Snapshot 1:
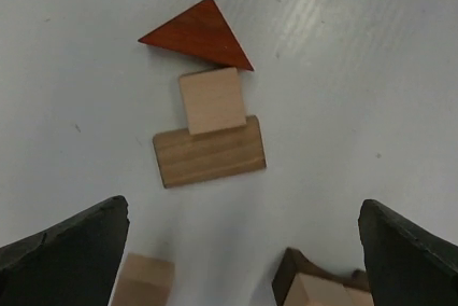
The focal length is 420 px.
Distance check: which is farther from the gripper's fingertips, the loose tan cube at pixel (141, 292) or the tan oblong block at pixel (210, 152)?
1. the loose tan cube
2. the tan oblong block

1

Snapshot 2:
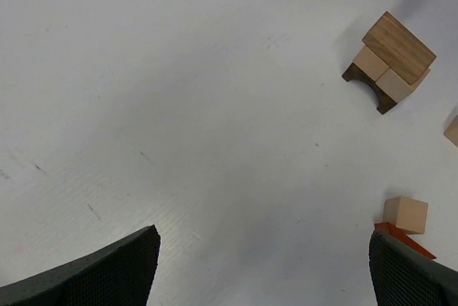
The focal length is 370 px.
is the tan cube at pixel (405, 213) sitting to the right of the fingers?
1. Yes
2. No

1

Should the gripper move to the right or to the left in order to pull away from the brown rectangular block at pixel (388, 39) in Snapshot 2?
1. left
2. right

1

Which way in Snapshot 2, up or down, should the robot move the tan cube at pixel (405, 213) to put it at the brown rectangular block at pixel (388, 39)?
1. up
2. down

1

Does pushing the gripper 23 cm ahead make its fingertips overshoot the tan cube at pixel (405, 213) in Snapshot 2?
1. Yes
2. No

1

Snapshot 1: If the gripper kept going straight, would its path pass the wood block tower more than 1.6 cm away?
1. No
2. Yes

2

